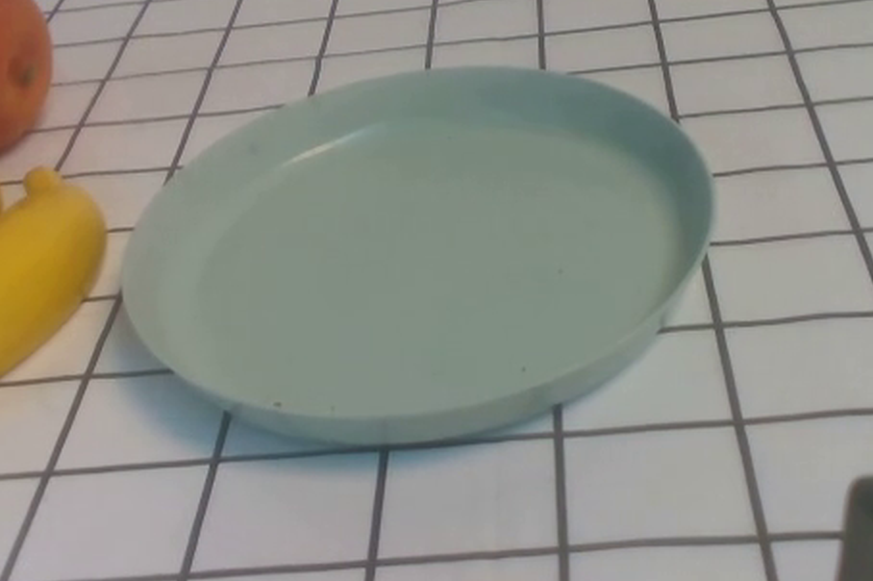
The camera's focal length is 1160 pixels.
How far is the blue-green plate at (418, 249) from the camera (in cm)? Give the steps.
Actual size ≈ 18.7 cm
Edges: (126, 310), (715, 203)
Size in pixels = √((715 - 126)² + (310 - 203)²) = 599 px
Depth = focal length · actual size / size in pixels = 1160 · 18.7 / 599 = 36.2 cm
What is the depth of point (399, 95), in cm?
45.0
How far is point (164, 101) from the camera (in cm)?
50.0
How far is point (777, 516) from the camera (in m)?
0.29
